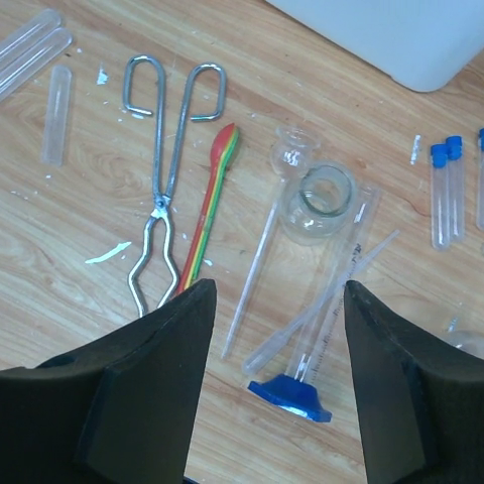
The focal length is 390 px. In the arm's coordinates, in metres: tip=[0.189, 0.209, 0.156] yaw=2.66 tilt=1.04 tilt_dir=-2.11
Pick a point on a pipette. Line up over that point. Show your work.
Pipette: at (272, 349)
Where the gripper would land: (268, 299)
Gap right in the image ≈ 0.004 m
Gap up in the image ≈ -0.035 m
Image right, in the arm's axes = (cos(yaw), sin(yaw)) = (cos(2.66), sin(2.66)) = (-0.886, 0.463)
Image up, in the arm's axes = (-sin(yaw), cos(yaw)) = (-0.463, -0.886)
Move = gap right × image right + gap up × image up = 0.004 × (-0.886, 0.463) + (-0.035) × (-0.463, -0.886) = (0.013, 0.033) m
New position = tip + move = (0.189, 0.209) + (0.013, 0.033) = (0.202, 0.242) m
Distance to move = √(0.013² + 0.033²) = 0.035 m
Lined up to begin with (within 0.02 m)? 0.035 ≥ 0.02, so no
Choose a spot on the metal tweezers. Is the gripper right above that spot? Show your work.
Metal tweezers: at (160, 203)
Where the gripper would land: (268, 299)
Gap right in the image ≈ -0.081 m
Gap up in the image ≈ 0.071 m
Image right, in the arm's axes = (cos(yaw), sin(yaw)) = (cos(2.66), sin(2.66)) = (-0.886, 0.463)
Image up, in the arm's axes = (-sin(yaw), cos(yaw)) = (-0.463, -0.886)
Move = gap right × image right + gap up × image up = -0.081 × (-0.886, 0.463) + 0.071 × (-0.463, -0.886) = (0.039, -0.100) m
New position = tip + move = (0.189, 0.209) + (0.039, -0.100) = (0.228, 0.109) m
Distance to move = √(0.039² + (-0.100)²) = 0.107 m
Lined up (within 0.02 m)? 0.107 ≥ 0.02, so no
